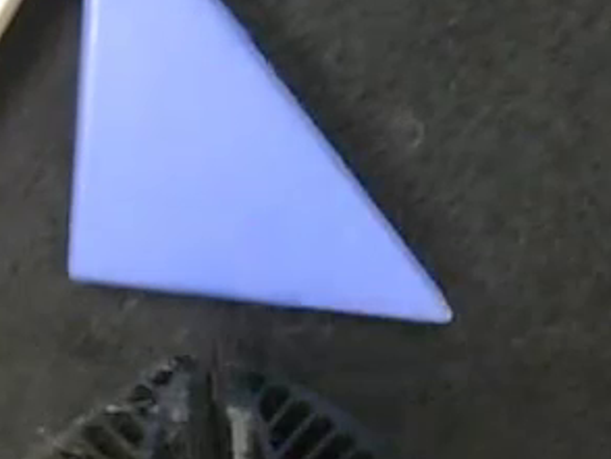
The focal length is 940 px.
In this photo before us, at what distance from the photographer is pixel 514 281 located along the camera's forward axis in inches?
5.35

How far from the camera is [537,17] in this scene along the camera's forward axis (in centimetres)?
12.3

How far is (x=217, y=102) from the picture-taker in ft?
0.397

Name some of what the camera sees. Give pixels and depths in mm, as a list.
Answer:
- periwinkle triangle (200, 171): 123 mm

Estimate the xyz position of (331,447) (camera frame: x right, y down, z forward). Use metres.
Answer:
(0.003, 0.026, 0.110)

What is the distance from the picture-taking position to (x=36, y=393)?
0.452 feet

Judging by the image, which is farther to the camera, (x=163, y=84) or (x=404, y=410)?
(x=404, y=410)

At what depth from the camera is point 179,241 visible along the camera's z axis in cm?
12.6

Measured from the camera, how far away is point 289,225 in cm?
12.7

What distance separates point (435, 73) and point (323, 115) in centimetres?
1.6

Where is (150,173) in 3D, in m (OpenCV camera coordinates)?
(-0.020, -0.007, 0.122)

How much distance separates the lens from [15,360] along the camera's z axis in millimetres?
136

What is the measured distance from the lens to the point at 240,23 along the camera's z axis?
0.397 feet

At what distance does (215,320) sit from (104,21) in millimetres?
44

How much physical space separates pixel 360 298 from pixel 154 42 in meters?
0.044

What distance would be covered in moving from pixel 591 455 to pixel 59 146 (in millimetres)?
92
